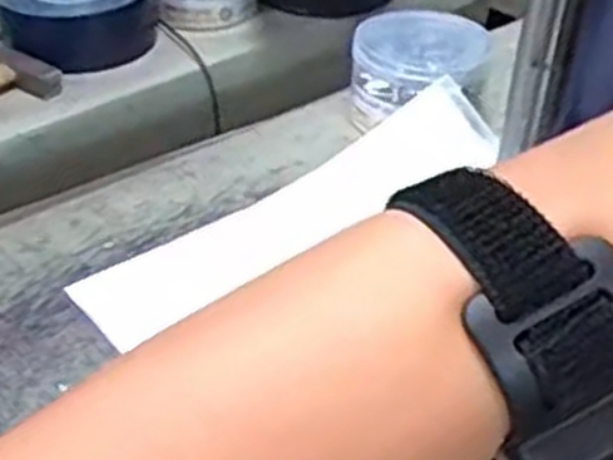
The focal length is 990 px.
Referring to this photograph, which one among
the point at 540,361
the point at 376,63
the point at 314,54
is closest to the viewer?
the point at 540,361

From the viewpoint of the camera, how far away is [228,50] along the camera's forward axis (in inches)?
34.84

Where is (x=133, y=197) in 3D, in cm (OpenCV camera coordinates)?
(-11.7, -2.2, 66.7)

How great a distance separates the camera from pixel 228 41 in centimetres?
90.4

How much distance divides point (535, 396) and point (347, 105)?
0.573 m

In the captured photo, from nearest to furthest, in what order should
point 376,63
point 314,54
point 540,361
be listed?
1. point 540,361
2. point 376,63
3. point 314,54

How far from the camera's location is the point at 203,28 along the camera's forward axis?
89.3 cm

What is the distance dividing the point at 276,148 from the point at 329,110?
7.1 cm

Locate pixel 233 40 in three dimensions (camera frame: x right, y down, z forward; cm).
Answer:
(-6.6, -16.9, 90.5)

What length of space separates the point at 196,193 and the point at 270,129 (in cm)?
9.7

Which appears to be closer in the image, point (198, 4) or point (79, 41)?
point (79, 41)

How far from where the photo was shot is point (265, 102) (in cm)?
86.4

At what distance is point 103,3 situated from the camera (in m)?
0.832

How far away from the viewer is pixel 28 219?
649mm

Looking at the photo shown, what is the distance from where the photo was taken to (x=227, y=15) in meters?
0.905

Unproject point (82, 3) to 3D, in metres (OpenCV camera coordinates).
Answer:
(-0.185, -0.187, 0.823)

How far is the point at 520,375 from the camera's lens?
0.686 ft

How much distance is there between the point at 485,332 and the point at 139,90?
0.638 meters

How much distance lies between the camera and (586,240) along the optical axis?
216 millimetres

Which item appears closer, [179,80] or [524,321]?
[524,321]

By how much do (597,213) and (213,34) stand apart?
715 mm

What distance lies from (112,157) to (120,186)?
0.287 ft

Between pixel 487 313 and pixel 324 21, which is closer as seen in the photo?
pixel 487 313
